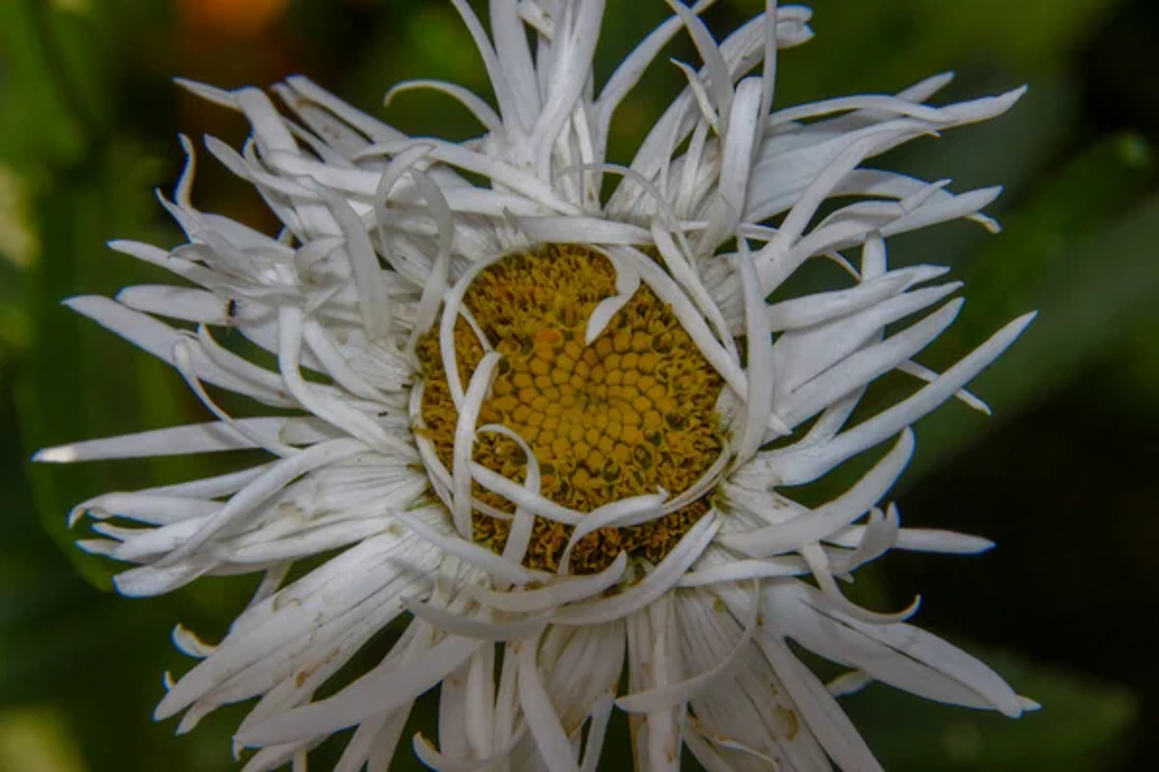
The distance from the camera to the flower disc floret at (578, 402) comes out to 160 millimeters.
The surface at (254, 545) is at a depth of 159 millimeters.
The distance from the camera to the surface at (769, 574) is 152 millimeters.
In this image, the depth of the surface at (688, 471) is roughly 158 millimeters.
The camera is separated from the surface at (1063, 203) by 192 millimeters.
